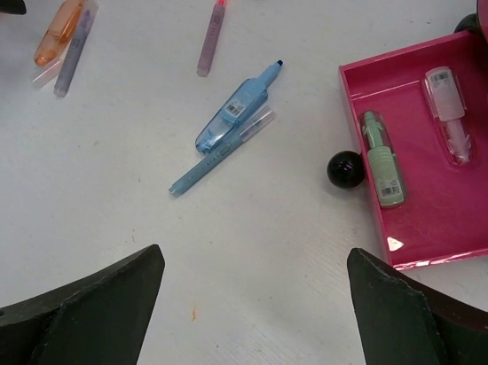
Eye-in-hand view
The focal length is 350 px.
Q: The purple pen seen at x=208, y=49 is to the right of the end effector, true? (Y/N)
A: N
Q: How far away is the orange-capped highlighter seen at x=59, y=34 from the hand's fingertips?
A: Approximately 39.0 cm.
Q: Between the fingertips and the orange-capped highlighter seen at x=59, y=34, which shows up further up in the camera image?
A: The orange-capped highlighter seen at x=59, y=34.
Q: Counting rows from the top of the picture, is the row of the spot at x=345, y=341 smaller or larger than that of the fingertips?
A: Larger.
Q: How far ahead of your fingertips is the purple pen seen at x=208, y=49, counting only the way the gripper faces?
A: Approx. 27.3 cm.
